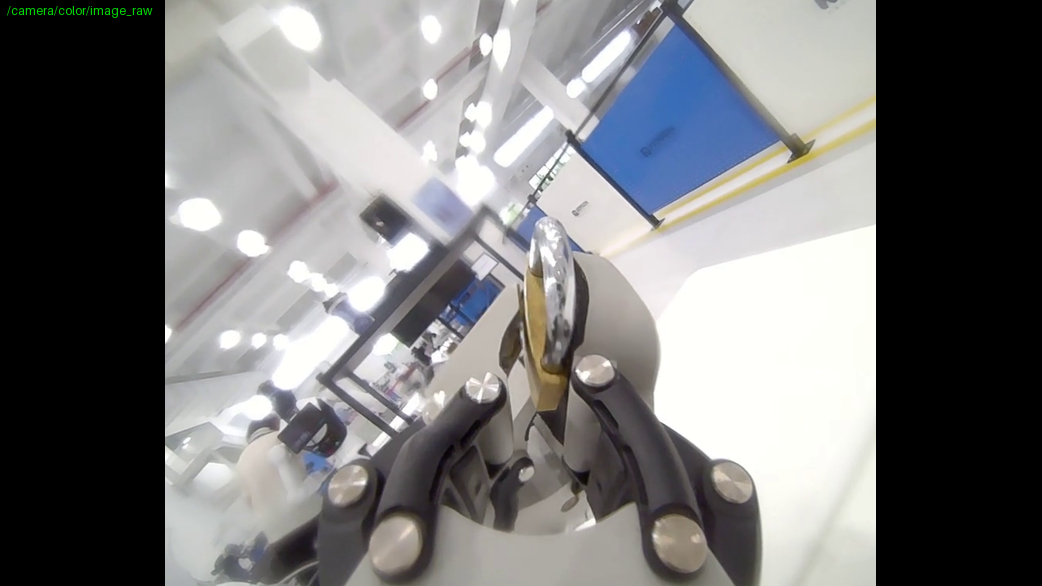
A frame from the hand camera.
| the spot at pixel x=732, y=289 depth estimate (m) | 0.56 |
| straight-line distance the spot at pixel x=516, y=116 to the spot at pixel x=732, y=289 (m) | 6.48 |
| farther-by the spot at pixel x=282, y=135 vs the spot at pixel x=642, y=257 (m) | 0.89 |
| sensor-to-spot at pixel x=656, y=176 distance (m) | 2.92 |
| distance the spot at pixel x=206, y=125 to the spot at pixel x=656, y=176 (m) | 4.06 |
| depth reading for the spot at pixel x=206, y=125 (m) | 3.49 |
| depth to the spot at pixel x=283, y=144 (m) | 4.25 |
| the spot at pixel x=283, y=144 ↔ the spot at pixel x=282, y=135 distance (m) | 0.15 |
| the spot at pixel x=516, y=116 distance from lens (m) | 6.30 |
